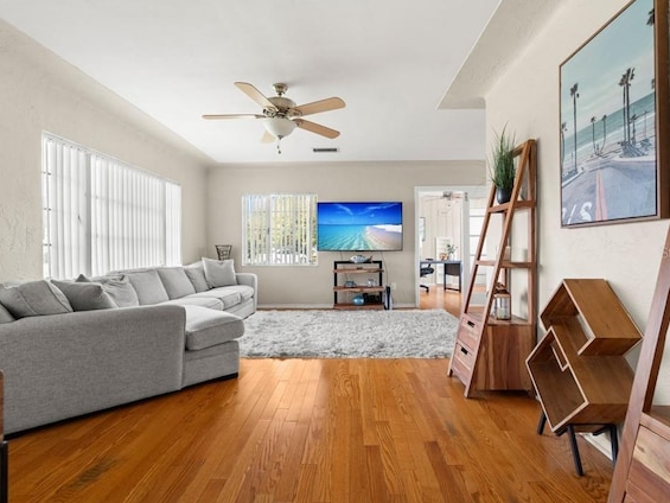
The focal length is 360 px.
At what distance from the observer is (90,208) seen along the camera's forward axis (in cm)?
380

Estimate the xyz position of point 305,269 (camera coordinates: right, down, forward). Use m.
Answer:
(-0.51, 0.32, 6.41)

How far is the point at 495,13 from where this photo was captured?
216 cm

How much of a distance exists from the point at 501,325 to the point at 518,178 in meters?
0.99

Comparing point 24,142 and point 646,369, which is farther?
point 24,142

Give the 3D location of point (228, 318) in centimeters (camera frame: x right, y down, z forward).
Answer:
(-85, 54, 293)

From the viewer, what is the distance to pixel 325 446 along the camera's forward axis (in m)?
1.87

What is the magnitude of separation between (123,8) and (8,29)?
2.93 feet

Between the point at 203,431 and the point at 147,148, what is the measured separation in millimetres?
3882

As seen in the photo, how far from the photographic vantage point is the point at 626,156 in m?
1.54

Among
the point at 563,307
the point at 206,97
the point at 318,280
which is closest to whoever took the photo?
the point at 563,307

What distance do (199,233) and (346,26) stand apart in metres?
4.75

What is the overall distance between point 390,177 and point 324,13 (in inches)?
166

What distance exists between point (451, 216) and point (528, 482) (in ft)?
27.4

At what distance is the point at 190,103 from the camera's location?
143 inches

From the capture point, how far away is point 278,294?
6425 millimetres

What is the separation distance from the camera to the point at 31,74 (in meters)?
2.95

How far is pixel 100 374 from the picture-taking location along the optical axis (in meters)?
2.31

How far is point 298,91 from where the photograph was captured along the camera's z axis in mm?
3313

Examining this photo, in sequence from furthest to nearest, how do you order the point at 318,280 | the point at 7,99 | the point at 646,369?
the point at 318,280 → the point at 7,99 → the point at 646,369

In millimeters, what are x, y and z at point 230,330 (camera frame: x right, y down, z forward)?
(-827, 629, 2911)

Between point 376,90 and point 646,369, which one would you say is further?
point 376,90

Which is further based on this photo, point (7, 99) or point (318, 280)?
point (318, 280)
